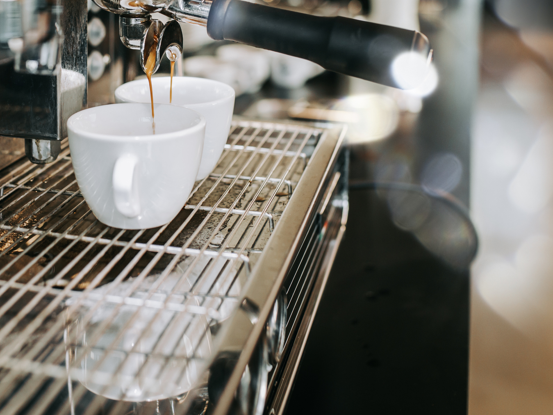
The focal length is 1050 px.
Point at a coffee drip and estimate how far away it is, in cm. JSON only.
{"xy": [159, 50], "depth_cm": 62.7}
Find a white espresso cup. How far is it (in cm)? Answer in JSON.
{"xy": [136, 161], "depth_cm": 57.6}
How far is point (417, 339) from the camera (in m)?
0.749
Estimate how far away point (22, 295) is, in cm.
54.0
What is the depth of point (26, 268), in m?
0.565
